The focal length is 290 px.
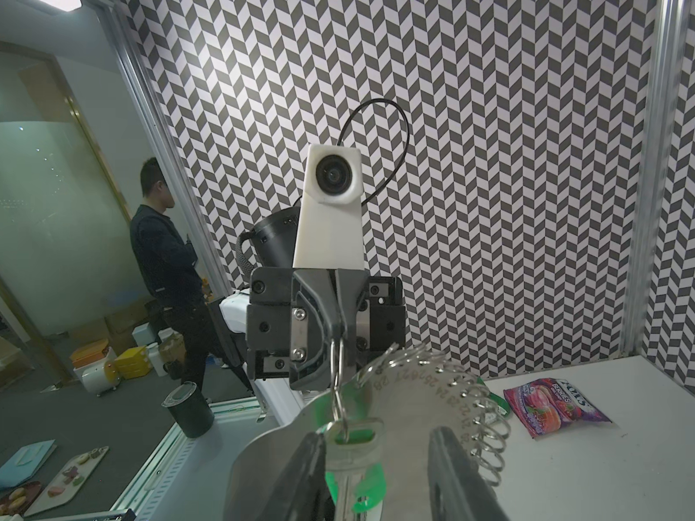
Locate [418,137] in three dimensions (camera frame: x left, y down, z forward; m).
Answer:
(-0.144, -0.224, 0.577)

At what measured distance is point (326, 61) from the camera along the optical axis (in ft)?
1.800

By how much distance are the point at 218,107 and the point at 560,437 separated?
899mm

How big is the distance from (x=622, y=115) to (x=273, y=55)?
663mm

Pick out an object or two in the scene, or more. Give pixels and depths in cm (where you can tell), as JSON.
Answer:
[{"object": "purple candy bag", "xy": [553, 403], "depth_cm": 58.8}, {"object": "silver key", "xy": [351, 451]}, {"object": "plate", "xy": [409, 406]}]

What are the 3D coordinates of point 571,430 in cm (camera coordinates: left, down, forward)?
(-45.1, 31.9, 54.9)

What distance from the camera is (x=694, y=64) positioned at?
47.1cm

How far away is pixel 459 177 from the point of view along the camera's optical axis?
0.596m

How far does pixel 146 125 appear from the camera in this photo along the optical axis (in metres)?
0.587

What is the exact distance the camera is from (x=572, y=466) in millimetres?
492

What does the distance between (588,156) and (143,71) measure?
0.866m

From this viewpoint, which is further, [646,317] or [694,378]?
[646,317]

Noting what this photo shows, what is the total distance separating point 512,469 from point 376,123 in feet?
2.175

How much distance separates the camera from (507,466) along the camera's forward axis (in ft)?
1.704

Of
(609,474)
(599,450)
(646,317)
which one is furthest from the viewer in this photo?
(646,317)

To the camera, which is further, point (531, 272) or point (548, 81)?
point (531, 272)

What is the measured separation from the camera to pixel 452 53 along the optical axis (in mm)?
530

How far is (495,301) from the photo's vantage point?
2.225ft
